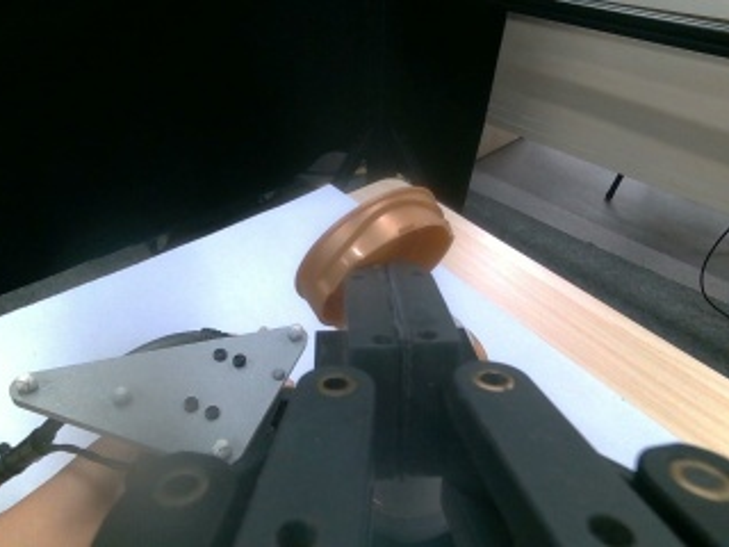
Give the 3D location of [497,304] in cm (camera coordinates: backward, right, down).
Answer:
(-48.8, 12.9, 3.0)

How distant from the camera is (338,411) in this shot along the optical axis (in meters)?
0.064

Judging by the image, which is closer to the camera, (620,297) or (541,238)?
(620,297)

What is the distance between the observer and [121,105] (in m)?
0.881

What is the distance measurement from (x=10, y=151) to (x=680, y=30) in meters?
1.165

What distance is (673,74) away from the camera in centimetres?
123.3

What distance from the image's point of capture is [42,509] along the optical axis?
17.7cm

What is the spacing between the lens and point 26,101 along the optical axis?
0.794m

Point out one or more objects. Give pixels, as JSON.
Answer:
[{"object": "copper cap", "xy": [374, 254]}]

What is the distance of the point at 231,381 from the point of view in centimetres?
14.5

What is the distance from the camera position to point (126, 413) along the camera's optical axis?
0.417 ft

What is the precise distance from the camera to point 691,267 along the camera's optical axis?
148.3cm

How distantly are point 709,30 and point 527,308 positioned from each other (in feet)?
2.242

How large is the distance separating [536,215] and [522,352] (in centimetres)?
145.1

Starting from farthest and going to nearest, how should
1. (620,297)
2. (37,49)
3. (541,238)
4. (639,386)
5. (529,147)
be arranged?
(529,147) → (541,238) → (620,297) → (37,49) → (639,386)

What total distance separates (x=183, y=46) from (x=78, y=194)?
13.63 inches

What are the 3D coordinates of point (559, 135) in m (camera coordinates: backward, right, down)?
(-1.527, 0.589, -0.418)

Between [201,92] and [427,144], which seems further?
[427,144]
